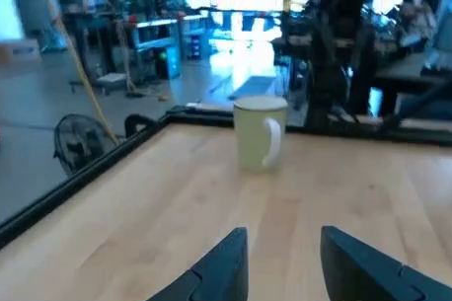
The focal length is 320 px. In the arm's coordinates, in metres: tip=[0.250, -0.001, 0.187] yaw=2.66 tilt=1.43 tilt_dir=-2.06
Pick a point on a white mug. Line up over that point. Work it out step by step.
White mug: pixel (260, 110)
Where the gripper would land: below the picture
Gap right in the picture ≈ 0.006 m
Gap up in the picture ≈ 0.423 m
Picture right, in the arm's axes = (cos(yaw), sin(yaw)) = (cos(2.66), sin(2.66)) = (-0.886, 0.463)
Picture up, in the arm's axes = (-sin(yaw), cos(yaw)) = (-0.463, -0.886)
Move = gap right · picture right + gap up · picture up = 0.006 · (-0.886, 0.463) + 0.423 · (-0.463, -0.886) = (-0.201, -0.372) m
Goal = tip + move = (0.250, -0.001) + (-0.201, -0.372) = (0.049, -0.373) m
Distance to move = √((-0.201)² + (-0.372)²) = 0.423 m
Lined up before moving (within 0.02 m)? 0.423 ≥ 0.02, so no
